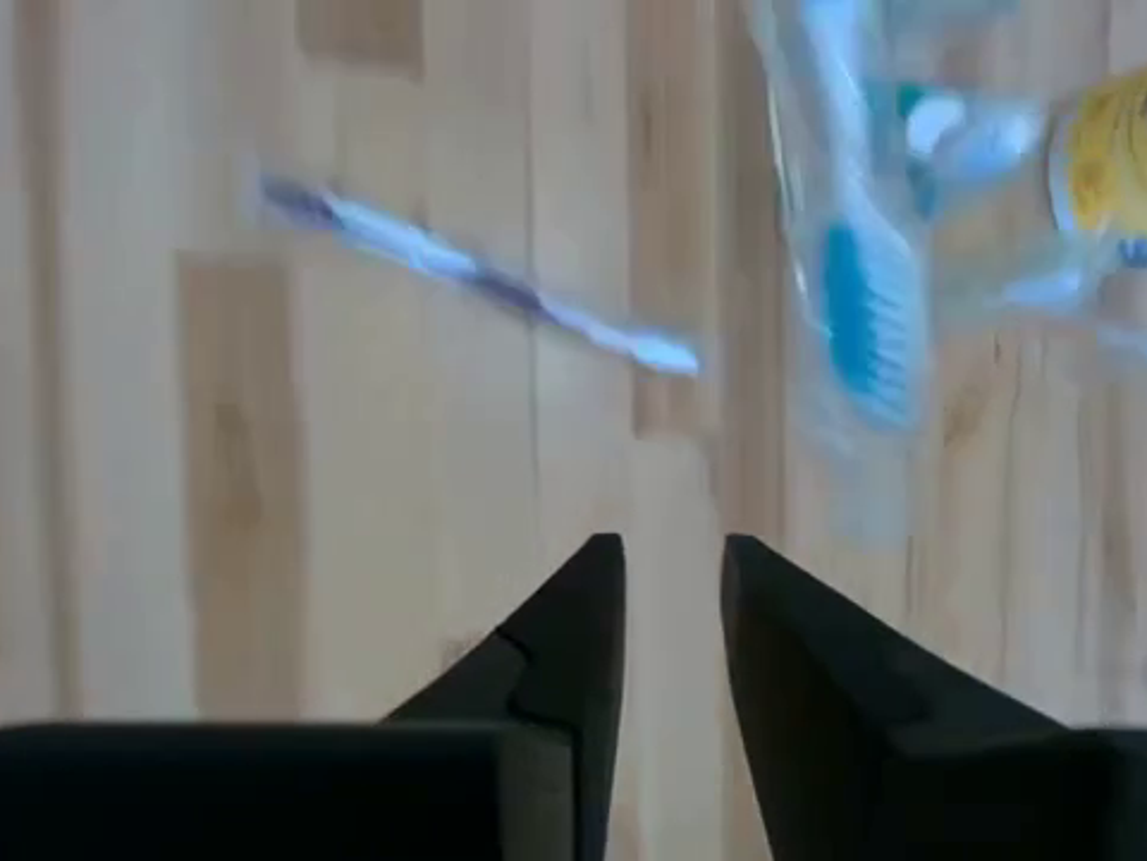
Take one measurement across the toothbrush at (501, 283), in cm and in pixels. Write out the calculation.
Actual span ≈ 19.2 cm
Endpoints: (261, 187), (698, 363)
Apparent span = sqrt((698 - 261)^2 + (363 - 187)^2) = 471 px
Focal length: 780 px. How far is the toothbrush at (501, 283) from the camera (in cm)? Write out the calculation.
Distance = focal length * actual span / apparent span = 780 * 19.2 / 471 = 31.8 cm
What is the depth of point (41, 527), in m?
0.263
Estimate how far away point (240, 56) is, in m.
0.280
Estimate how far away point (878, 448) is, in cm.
39.7
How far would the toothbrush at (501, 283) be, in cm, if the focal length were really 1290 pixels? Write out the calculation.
Distance = focal length * actual span / apparent span = 1290 * 19.2 / 471 = 52.6 cm
